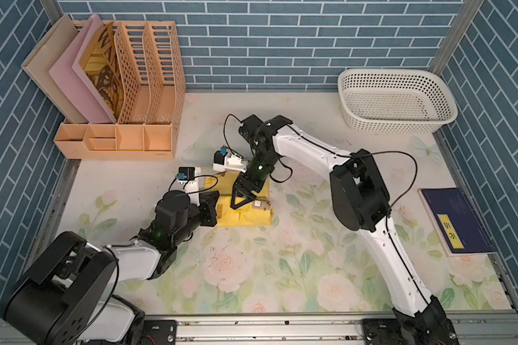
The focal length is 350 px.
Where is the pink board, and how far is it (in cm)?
(70, 73), 87.2 cm
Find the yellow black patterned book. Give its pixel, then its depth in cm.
(101, 62), 100.6 cm
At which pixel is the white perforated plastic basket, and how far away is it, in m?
(373, 102), 1.200 m
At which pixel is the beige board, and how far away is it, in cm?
(38, 65), 88.3 cm
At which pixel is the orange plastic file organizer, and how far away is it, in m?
(150, 123), 1.088 m
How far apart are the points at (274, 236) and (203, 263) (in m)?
0.190
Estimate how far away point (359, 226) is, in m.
0.631
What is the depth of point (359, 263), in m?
0.862
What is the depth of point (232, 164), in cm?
90.2
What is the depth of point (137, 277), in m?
0.603
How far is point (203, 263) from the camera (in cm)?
86.1
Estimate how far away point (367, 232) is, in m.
0.635
